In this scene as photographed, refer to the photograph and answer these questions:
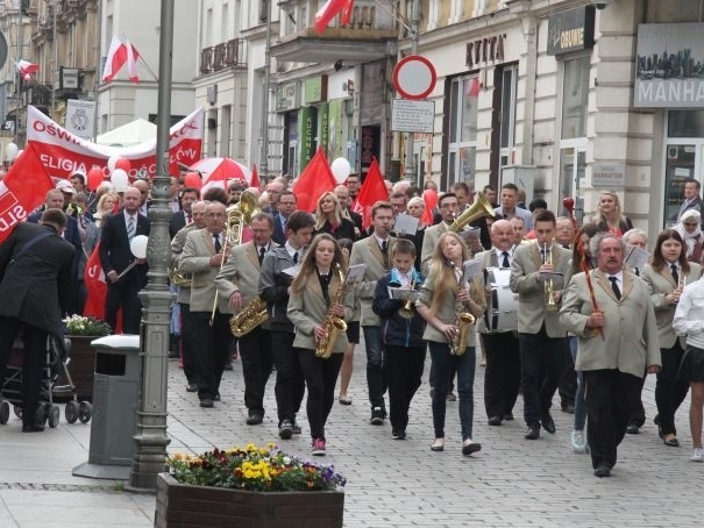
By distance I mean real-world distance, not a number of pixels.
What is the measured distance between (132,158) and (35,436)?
53.1ft

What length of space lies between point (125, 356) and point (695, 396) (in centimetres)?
455

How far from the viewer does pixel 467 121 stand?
3600cm

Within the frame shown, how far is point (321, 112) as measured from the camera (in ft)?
157

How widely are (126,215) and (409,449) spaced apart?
21.1 feet

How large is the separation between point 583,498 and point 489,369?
12.9 feet

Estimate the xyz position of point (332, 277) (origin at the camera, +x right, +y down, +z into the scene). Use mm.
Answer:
(-154, 104, 14672)

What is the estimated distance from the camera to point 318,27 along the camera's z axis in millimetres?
38019

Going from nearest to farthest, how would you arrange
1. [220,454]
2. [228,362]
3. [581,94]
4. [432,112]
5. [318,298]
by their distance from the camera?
1. [220,454]
2. [318,298]
3. [228,362]
4. [432,112]
5. [581,94]

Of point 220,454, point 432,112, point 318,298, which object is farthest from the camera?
point 432,112

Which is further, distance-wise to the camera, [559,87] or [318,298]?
[559,87]

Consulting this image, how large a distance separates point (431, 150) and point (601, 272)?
23923mm

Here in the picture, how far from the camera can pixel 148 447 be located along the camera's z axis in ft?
38.5

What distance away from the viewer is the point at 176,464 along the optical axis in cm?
879

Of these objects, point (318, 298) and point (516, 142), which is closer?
point (318, 298)

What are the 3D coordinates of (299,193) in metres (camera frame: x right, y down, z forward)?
(-0.70, -0.95, 25.38)

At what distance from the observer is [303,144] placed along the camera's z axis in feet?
164

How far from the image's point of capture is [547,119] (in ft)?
102

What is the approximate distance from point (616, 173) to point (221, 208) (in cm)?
1202

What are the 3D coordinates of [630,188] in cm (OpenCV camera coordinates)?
(420, -113, 2853)

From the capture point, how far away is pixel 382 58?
41.6 metres

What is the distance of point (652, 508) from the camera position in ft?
39.7

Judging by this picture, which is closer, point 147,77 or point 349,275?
point 349,275
